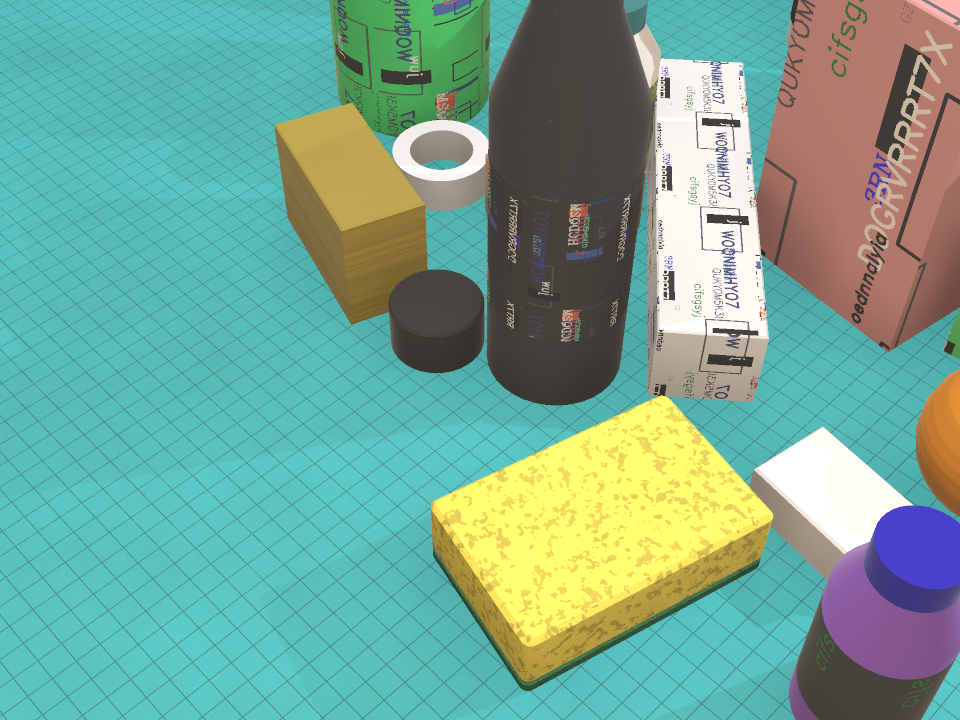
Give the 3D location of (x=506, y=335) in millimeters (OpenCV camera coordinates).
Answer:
(11, -10, 520)

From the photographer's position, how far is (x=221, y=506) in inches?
19.76

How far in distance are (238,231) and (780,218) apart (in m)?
0.261

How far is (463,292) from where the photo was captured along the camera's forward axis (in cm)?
54.9

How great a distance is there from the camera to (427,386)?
54.6cm

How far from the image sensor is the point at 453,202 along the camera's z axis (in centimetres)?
62.2

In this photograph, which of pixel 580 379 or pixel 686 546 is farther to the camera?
pixel 580 379

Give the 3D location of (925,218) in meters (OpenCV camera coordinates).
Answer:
(0.180, -0.057, 0.505)

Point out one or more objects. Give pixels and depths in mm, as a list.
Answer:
- box (351, 208): 537 mm
- cylinder (436, 320): 537 mm

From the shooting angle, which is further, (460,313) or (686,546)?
(460,313)

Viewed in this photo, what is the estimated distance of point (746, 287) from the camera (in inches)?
20.82

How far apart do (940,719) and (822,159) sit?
236 millimetres

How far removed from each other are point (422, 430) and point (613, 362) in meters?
0.087

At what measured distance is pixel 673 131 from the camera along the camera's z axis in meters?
0.602

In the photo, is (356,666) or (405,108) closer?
(356,666)

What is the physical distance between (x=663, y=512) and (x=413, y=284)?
0.162 metres

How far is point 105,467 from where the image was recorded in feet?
1.690

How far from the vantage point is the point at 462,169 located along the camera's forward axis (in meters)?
0.617
